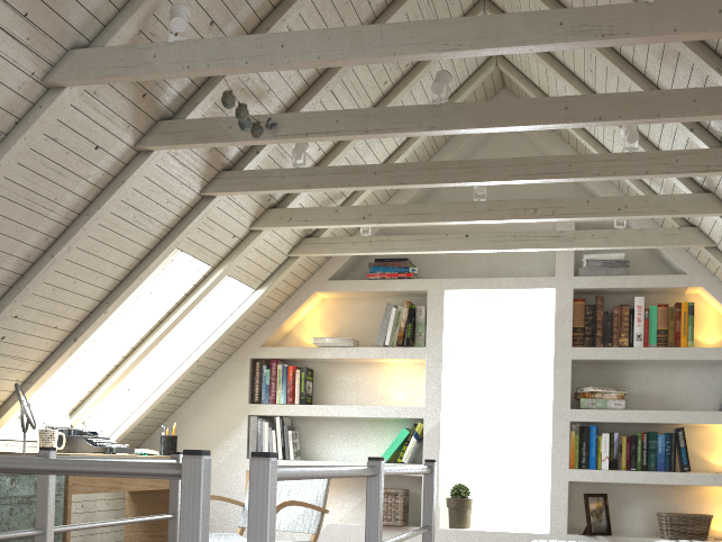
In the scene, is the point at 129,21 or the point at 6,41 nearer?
the point at 6,41

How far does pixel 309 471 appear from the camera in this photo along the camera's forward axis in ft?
5.15

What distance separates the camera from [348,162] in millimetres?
4946

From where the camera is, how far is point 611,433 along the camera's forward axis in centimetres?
525

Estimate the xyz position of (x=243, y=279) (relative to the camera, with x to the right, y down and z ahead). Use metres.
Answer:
(-0.60, 0.05, 5.07)

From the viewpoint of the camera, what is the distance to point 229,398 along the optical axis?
5725 millimetres

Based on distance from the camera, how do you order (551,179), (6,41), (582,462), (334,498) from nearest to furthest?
(6,41) → (551,179) → (582,462) → (334,498)

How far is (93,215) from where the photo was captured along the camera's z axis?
3.57m

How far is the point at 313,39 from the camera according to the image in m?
2.77

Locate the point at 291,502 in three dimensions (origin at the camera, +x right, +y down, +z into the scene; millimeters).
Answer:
(-306, 1009, 4246)

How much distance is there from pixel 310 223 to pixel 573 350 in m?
1.68

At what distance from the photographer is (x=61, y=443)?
14.3ft

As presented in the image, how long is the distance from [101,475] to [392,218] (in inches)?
127

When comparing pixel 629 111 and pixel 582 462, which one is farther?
pixel 582 462

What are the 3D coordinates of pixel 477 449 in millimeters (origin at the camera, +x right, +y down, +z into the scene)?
(685, 1035, 5711)

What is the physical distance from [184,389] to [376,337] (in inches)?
45.5

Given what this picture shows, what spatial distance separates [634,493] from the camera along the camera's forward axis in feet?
17.5

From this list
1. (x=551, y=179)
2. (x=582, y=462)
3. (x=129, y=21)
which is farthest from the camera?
(x=582, y=462)

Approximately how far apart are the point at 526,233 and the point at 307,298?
4.57 feet

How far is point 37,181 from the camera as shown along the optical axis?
326 cm

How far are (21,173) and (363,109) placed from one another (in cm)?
111

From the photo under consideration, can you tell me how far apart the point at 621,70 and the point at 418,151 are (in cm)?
178

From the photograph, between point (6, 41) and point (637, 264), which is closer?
point (6, 41)
